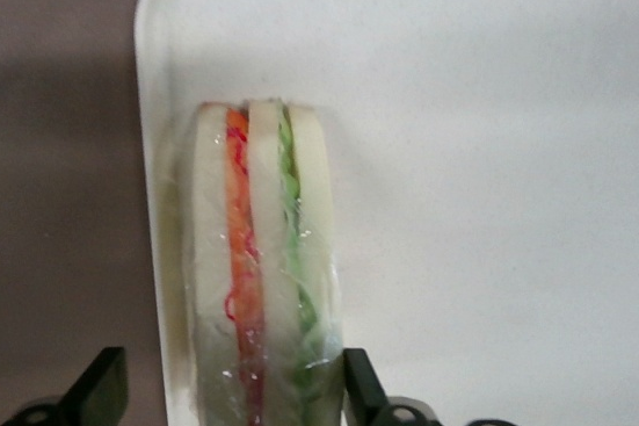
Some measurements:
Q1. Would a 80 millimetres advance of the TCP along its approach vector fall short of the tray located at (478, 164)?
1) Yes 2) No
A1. 2)

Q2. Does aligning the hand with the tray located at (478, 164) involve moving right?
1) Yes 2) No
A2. 1)

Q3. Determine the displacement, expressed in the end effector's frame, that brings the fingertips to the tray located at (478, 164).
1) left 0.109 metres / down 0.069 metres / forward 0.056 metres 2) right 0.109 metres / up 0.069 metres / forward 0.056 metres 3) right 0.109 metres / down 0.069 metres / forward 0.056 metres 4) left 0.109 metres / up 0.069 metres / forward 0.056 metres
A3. 2)

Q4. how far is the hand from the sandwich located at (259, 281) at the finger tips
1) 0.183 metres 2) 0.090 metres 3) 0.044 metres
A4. 3)

